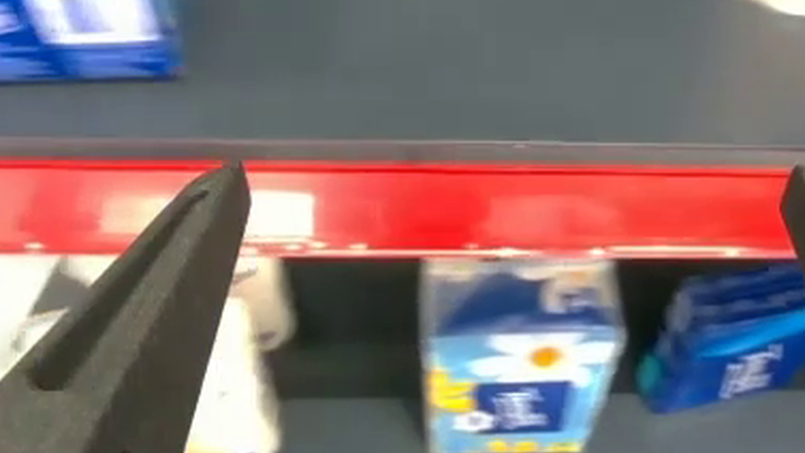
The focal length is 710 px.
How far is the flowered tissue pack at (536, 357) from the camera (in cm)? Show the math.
True size ≈ 14.1 cm
Opposite edges: (423, 357), (618, 357)
Apparent size = 618 - 423 = 195 px
Depth = focal length · true size / apparent size = 710 · 14.1 / 195 = 51.3 cm
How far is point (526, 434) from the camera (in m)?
0.601
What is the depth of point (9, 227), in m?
0.280
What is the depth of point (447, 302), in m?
0.500
